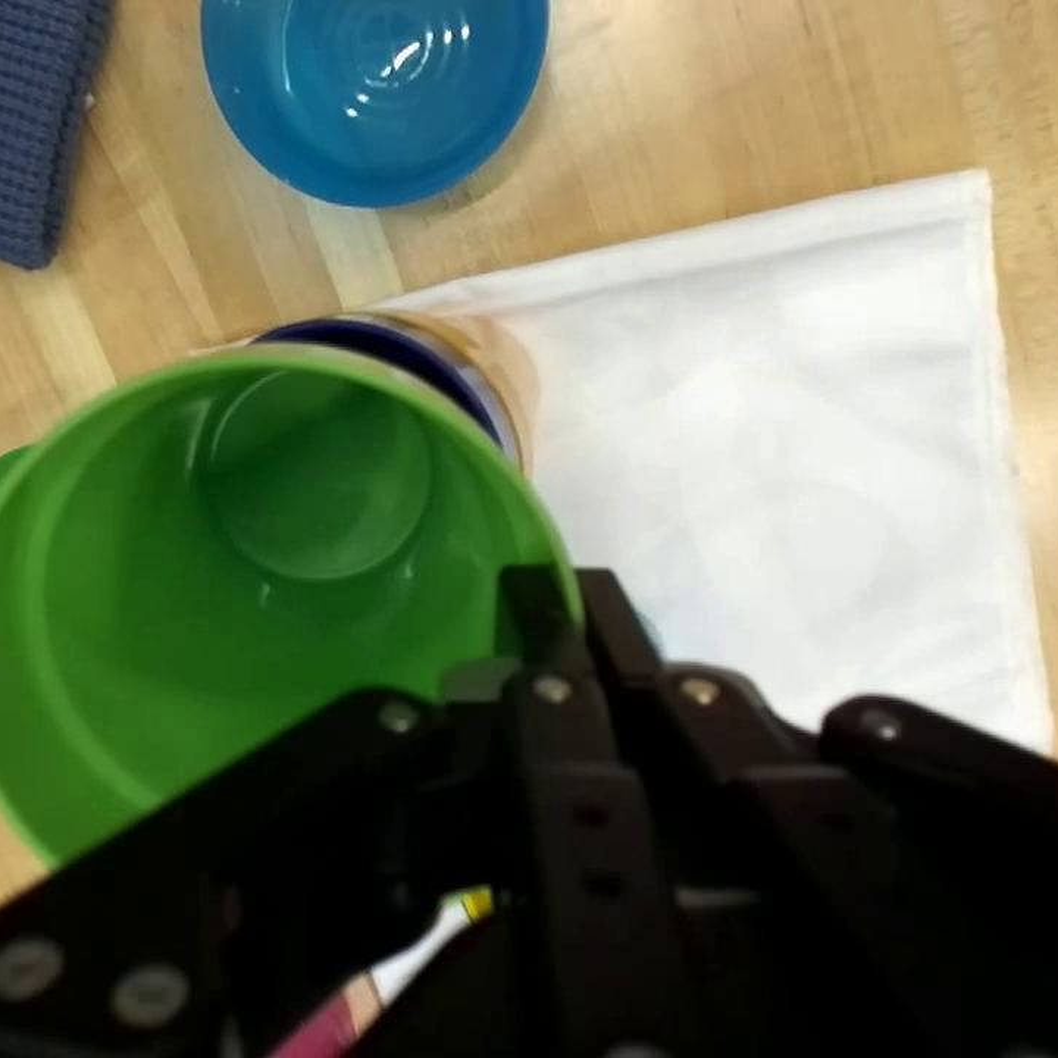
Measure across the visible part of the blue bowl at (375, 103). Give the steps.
Physical size ≈ 11.6 cm
Opposite edges: (216, 104), (529, 104)
Size in the image = 529 - 216 = 313 px
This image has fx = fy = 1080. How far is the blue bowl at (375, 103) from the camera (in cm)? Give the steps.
Depth = focal length * physical size / size in the image = 1080 * 11.6 / 313 = 40.0 cm
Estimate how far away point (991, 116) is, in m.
0.381
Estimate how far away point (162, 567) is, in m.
0.250
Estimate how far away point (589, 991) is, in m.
0.073
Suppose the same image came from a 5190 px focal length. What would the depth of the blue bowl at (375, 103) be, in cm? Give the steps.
Depth = focal length * physical size / size in the image = 5190 * 11.6 / 313 = 192.3 cm
